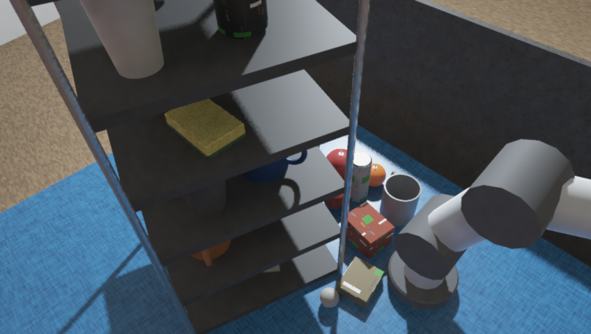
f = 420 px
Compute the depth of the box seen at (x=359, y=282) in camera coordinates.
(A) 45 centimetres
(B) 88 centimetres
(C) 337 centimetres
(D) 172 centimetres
B

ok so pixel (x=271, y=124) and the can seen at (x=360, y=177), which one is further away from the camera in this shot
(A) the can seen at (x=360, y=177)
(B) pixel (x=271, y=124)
A

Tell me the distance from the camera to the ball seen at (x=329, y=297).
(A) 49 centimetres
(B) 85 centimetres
B

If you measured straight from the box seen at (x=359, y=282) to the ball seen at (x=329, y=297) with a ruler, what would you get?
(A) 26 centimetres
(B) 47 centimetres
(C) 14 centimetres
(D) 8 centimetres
D

